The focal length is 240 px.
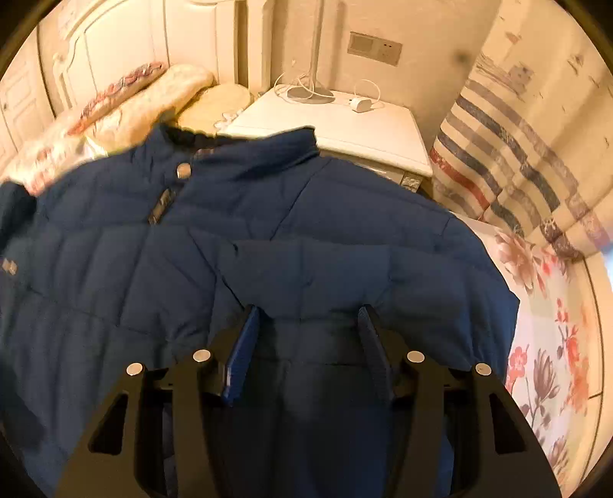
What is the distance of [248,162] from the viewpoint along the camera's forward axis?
157mm

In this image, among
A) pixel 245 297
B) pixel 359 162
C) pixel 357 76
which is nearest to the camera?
pixel 245 297

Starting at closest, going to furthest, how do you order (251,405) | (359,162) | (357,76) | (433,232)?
1. (251,405)
2. (433,232)
3. (359,162)
4. (357,76)

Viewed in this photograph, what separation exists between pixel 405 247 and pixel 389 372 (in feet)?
0.279

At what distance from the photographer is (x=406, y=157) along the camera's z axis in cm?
48.9

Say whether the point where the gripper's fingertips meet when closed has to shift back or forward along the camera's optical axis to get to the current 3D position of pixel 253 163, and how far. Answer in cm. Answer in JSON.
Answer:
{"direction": "forward", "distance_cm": 2.8}

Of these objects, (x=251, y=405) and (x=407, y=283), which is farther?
(x=407, y=283)

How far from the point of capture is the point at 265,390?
91 millimetres

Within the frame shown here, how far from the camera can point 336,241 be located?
13.5cm

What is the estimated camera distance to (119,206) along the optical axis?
0.458 feet

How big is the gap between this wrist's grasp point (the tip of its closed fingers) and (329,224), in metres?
0.056

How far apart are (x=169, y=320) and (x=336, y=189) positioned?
5.16 inches

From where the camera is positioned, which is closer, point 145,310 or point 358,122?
point 145,310

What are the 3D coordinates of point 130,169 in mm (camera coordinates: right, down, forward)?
(-164, -77, 163)

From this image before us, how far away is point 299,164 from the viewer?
0.177 m

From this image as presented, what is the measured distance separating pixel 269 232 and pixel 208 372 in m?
0.086

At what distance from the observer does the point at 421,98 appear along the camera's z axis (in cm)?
63.3

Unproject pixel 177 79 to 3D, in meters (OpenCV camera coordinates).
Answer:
(-0.437, -0.584, 0.547)

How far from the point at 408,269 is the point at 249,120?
57.3cm

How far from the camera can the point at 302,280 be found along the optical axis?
0.390 ft

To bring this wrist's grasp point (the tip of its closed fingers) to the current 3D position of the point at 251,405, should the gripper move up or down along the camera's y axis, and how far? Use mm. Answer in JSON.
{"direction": "down", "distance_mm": 30}

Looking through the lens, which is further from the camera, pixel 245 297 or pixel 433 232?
pixel 433 232

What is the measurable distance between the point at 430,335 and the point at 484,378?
0.052m

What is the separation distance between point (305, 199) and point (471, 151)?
0.548 meters

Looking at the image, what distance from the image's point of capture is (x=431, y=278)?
0.402ft

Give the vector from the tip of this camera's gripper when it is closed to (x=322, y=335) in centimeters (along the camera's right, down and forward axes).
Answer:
(0.6, 0.2, -2.2)

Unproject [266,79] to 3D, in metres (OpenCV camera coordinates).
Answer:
(-0.146, -0.621, 0.674)
